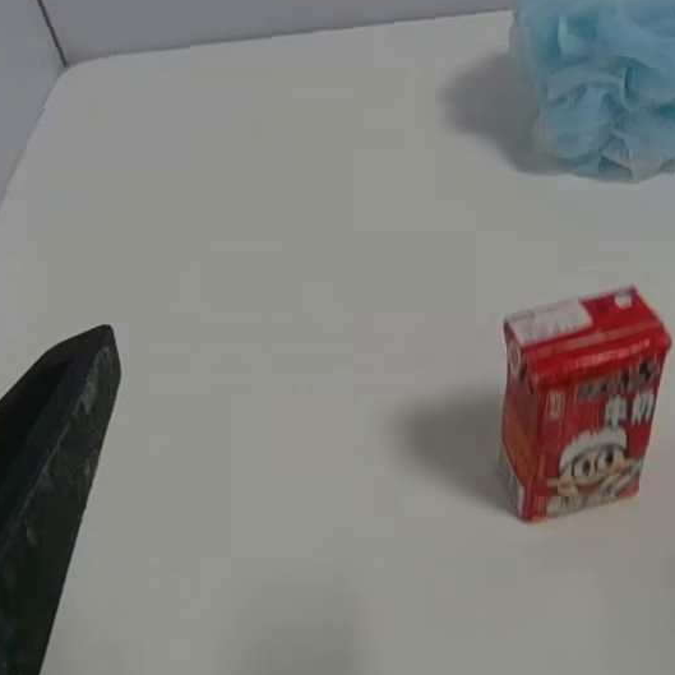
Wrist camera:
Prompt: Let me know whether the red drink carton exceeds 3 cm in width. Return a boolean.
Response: true

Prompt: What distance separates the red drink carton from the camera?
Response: 26.2 cm

